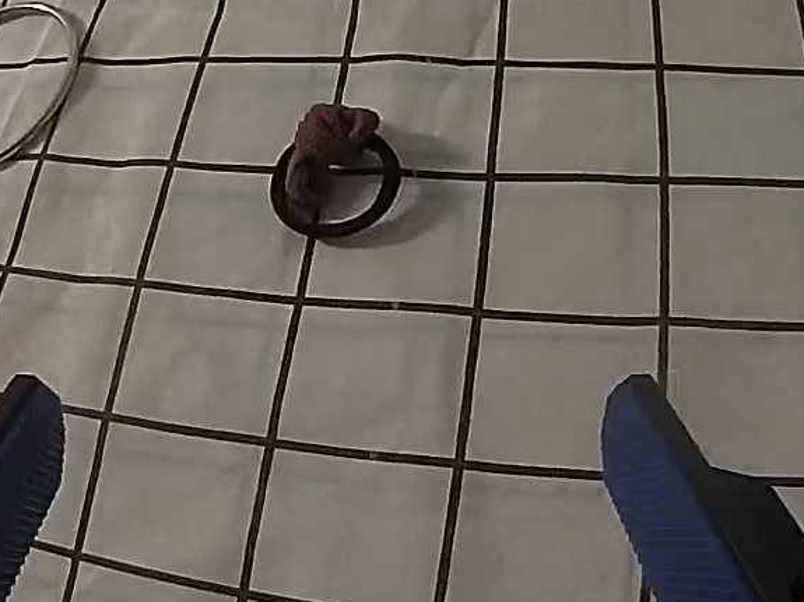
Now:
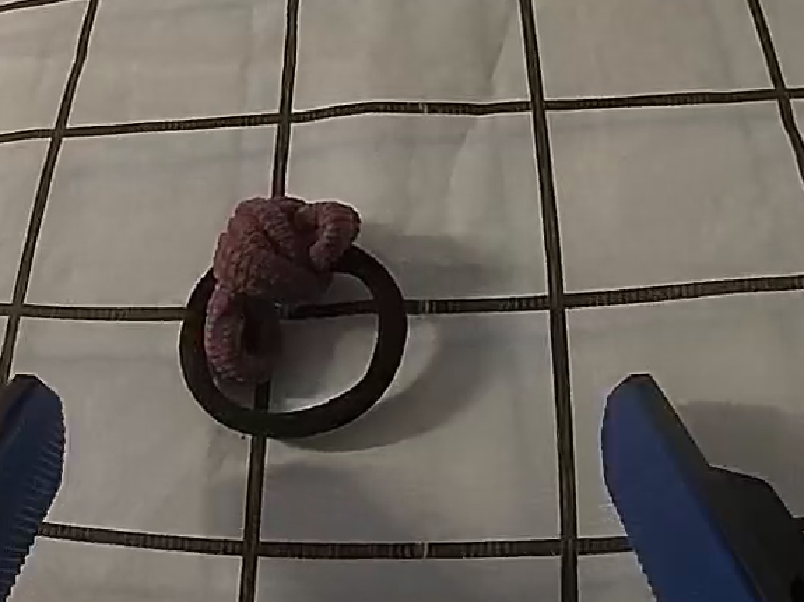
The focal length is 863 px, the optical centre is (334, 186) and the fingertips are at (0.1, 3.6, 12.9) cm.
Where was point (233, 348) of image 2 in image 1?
[300, 187]
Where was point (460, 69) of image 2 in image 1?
[457, 36]
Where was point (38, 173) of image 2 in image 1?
[189, 84]
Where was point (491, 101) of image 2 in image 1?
[471, 58]
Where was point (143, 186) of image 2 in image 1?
[255, 95]
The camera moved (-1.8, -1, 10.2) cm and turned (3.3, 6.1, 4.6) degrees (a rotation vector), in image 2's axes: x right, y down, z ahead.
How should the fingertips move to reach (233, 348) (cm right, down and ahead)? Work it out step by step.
Same point in image 1: (300, 187)
Lens distortion: small
Corrected for the turn = (300, 187) rotated by (-3.3, -6.1, -4.6) degrees = (209, 243)
Parallax in y = 243 - 348 = -105 px
Pixels from centre = 243 - 186 = 57 px
Depth = (focal length * move down - pixels from centre * move ahead) / parallax = (863 * (-1) - 57 * 10.2) / (-105) = (-863 - 581.4) / (-105) = -1444.4 / (-105) = 13.8 cm
Right of the camera = (x - centre x) * depth / focal length = (233 - 334) * 13.8 / 863 = -1.6 cm
Down from the camera = (y - centre y) * depth / focal length = (348 - 186) * 13.8 / 863 = 2.6 cm
From the fingertips = (right, down, depth) - fingertips = (-1.6, 2.6, 13.8) - (0.1, 3.6, 12.9) = (-1.7, -1.0, 0.9) cm
Between the fingers? maybe
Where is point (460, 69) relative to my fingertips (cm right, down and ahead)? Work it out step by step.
Same point in image 1: (457, 36)
Lens distortion: small
Corrected for the turn = (457, 36) rotated by (-3.3, -6.1, -4.6) degrees = (354, 82)
Parallax in x = 354 - 460 = -106 px
Pixels from centre = 354 - 334 = 20 px
Depth = (focal length * move right - pixels from centre * move ahead) / parallax = (863 * (-1.8) - 20 * 10.2) / (-106) = (-1553.4 - 204) / (-106) = -1757.4 / (-106) = 16.6 cm
Right of the camera = (x - centre x) * depth / focal length = (460 - 334) * 16.6 / 863 = 2.4 cm
Down from the camera = (y - centre y) * depth / focal length = (69 - 186) * 16.6 / 863 = -2.3 cm
From the fingertips = (right, down, depth) - fingertips = (2.4, -2.3, 16.6) - (0.1, 3.6, 12.9) = (2.3, -5.9, 3.7) cm
Between the fingers? no
